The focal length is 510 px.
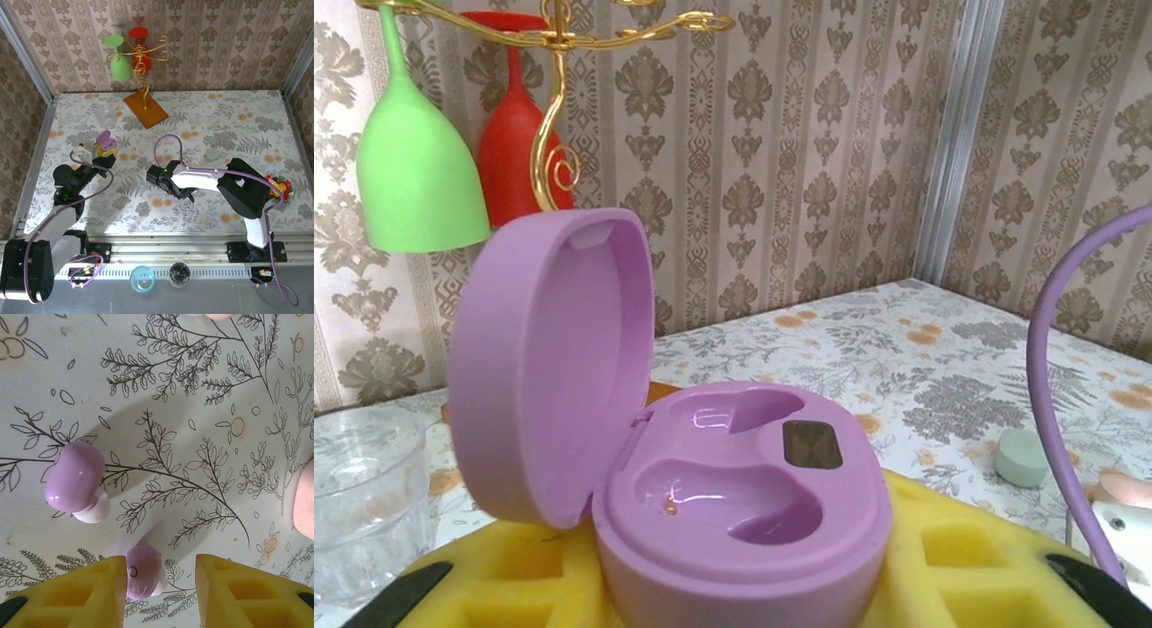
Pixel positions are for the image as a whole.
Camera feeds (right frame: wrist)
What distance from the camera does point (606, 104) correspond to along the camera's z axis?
1.734ft

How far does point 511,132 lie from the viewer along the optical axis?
1.417 feet

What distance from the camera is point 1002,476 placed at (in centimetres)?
43.5

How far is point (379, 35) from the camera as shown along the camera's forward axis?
404 mm

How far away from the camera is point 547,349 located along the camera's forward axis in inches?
2.90

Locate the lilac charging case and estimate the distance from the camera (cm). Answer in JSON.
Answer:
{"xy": [741, 504], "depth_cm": 7.0}

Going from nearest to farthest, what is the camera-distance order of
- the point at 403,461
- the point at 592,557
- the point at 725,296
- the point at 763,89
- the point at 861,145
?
the point at 592,557 → the point at 403,461 → the point at 763,89 → the point at 725,296 → the point at 861,145

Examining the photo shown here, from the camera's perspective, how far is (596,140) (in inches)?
21.10

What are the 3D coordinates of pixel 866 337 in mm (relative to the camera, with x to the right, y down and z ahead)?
(174, 31, 683)

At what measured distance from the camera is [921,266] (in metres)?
0.95

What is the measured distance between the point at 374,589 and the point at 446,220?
0.25m

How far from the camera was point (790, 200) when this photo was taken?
72.3 centimetres

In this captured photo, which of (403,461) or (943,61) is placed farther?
(943,61)

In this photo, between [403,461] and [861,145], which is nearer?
[403,461]

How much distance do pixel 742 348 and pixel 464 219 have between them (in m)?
0.34

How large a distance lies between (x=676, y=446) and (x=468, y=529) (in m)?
0.35

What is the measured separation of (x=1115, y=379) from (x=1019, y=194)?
33.6 cm

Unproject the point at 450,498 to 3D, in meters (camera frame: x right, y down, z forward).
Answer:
(-0.213, 0.136, 0.376)
